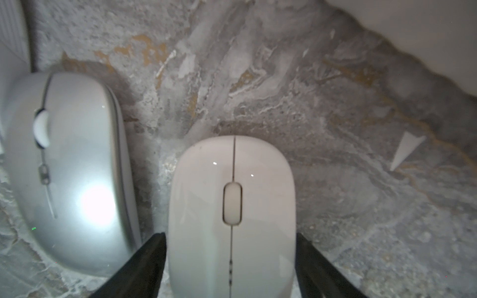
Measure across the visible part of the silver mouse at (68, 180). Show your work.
Physical size ≈ 10.2 cm
Endpoints: (51, 73), (83, 273)
Apparent size = √((83 - 51)² + (273 - 73)²) = 203 px
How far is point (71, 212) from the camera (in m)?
0.081
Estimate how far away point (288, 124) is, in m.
0.082
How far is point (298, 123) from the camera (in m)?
0.081
